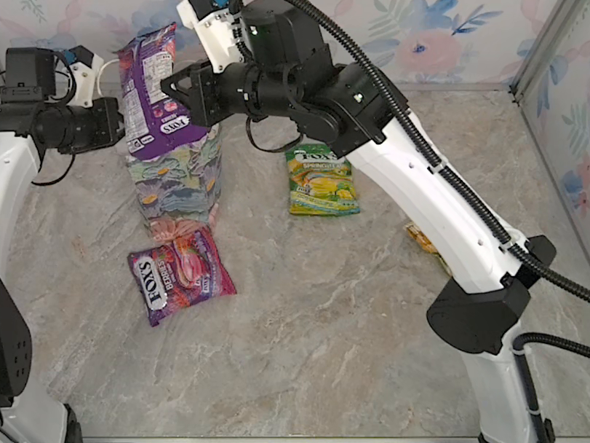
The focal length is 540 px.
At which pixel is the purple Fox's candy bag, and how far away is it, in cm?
(183, 270), 91.2 cm
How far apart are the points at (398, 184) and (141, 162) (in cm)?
40.6
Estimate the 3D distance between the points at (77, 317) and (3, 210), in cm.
45.1
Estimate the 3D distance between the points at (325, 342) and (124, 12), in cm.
73.8
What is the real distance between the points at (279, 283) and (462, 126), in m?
0.546
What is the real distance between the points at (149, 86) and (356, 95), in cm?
29.7
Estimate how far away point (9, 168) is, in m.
0.548
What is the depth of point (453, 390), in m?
0.831
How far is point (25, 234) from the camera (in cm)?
99.5
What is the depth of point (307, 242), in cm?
98.8
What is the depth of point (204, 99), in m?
0.590
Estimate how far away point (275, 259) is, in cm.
96.8
